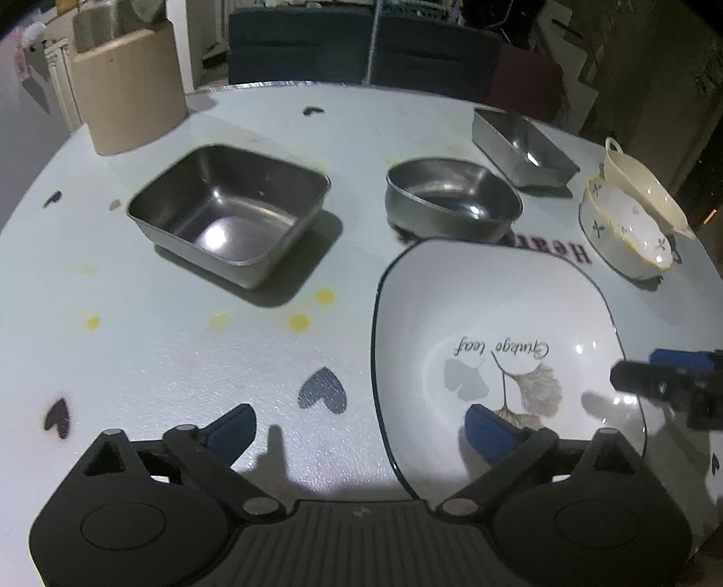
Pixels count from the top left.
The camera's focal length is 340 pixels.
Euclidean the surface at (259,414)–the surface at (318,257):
12 cm
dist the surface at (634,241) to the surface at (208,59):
224 cm
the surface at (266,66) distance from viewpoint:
65 cm
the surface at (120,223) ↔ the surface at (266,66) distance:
71 cm
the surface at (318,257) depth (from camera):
24 cm
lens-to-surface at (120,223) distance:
24 cm
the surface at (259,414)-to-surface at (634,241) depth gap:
14 cm
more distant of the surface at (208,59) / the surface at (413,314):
The surface at (208,59)
